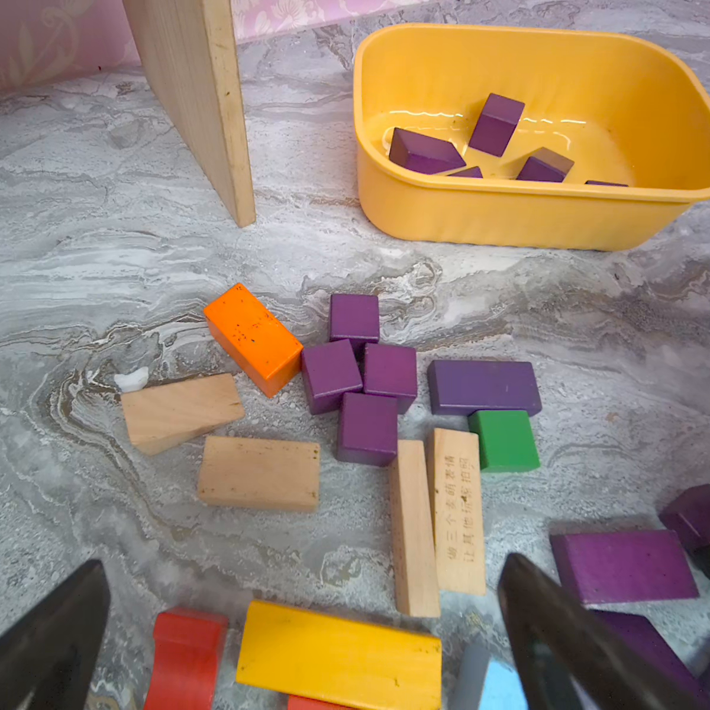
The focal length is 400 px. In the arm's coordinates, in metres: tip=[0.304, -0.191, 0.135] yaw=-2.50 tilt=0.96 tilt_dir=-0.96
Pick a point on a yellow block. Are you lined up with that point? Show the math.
Yellow block: at (307, 654)
Going straight down, the gripper lands at: (296, 576)
Offset right in the image ~ 0.005 m
Offset up in the image ~ -0.029 m
Image right, in the arm's axes = (cos(yaw), sin(yaw)) = (cos(-2.50), sin(-2.50)) = (-0.801, -0.598)
Image up, in the arm's axes = (-sin(yaw), cos(yaw)) = (0.598, -0.801)
Move = offset right * image right + offset up * image up = 0.005 * (-0.801, -0.598) + (-0.029) * (0.598, -0.801) = (-0.021, 0.020) m
Goal = tip + move = (0.304, -0.191) + (-0.021, 0.020) = (0.283, -0.171) m
Length of the move = sqrt((-0.021)**2 + 0.020**2) = 0.029 m
Lined up (within 0.02 m)? 0.029 >= 0.02, so no
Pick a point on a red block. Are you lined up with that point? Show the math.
Red block: at (189, 632)
Going straight down, the gripper lands at: (296, 576)
Offset right in the image ~ -0.046 m
Offset up in the image ~ -0.019 m
Image right, in the arm's axes = (cos(yaw), sin(yaw)) = (cos(-2.50), sin(-2.50)) = (-0.801, -0.598)
Image up, in the arm's axes = (-sin(yaw), cos(yaw)) = (0.598, -0.801)
Move = offset right * image right + offset up * image up = -0.046 * (-0.801, -0.598) + (-0.019) * (0.598, -0.801) = (0.025, 0.043) m
Goal = tip + move = (0.304, -0.191) + (0.025, 0.043) = (0.329, -0.148) m
Length of the move = sqrt(0.025**2 + 0.043**2) = 0.050 m
Lined up (within 0.02 m)? 0.050 >= 0.02, so no
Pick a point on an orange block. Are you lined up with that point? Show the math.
Orange block: at (245, 326)
Going straight down, the gripper lands at: (296, 576)
Offset right in the image ~ -0.032 m
Offset up in the image ~ 0.123 m
Image right, in the arm's axes = (cos(yaw), sin(yaw)) = (cos(-2.50), sin(-2.50)) = (-0.801, -0.598)
Image up, in the arm's axes = (-sin(yaw), cos(yaw)) = (0.598, -0.801)
Move = offset right * image right + offset up * image up = -0.032 * (-0.801, -0.598) + 0.123 * (0.598, -0.801) = (0.099, -0.079) m
Goal = tip + move = (0.304, -0.191) + (0.099, -0.079) = (0.403, -0.270) m
Length of the move = sqrt(0.099**2 + (-0.079)**2) = 0.127 m
Lined up (within 0.02 m)? 0.127 >= 0.02, so no
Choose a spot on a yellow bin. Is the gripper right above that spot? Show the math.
Yellow bin: at (619, 109)
Going straight down, the gripper lands at: (296, 576)
Offset right in the image ~ 0.265 m
Offset up in the image ~ 0.320 m
Image right, in the arm's axes = (cos(yaw), sin(yaw)) = (cos(-2.50), sin(-2.50)) = (-0.801, -0.598)
Image up, in the arm's axes = (-sin(yaw), cos(yaw)) = (0.598, -0.801)
Move = offset right * image right + offset up * image up = 0.265 * (-0.801, -0.598) + 0.320 * (0.598, -0.801) = (-0.021, -0.415) m
Goal = tip + move = (0.304, -0.191) + (-0.021, -0.415) = (0.283, -0.606) m
Length of the move = sqrt((-0.021)**2 + (-0.415)**2) = 0.416 m
Lined up (within 0.02 m)? 0.416 >= 0.02, so no
